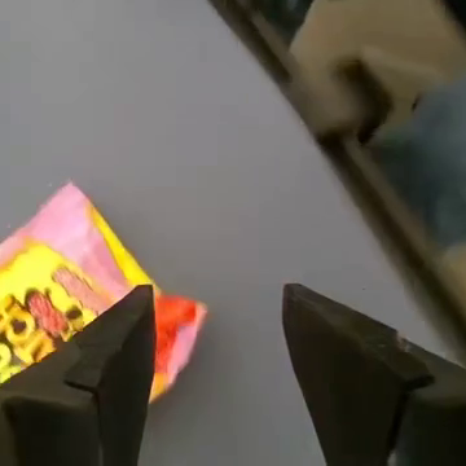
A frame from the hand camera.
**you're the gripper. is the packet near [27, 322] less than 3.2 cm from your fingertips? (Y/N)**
N

